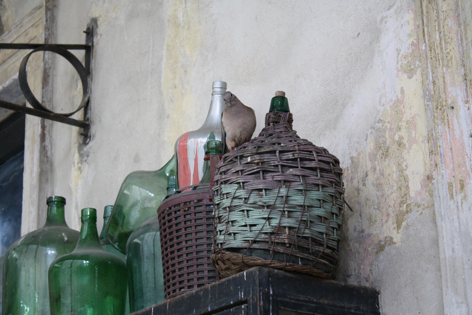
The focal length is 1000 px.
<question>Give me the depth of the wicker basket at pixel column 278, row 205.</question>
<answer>approx. 7.7 feet</answer>
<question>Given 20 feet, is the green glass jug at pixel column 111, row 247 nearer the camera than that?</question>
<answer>yes</answer>
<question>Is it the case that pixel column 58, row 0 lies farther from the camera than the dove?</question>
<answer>yes</answer>
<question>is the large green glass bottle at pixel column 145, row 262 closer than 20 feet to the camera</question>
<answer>yes</answer>
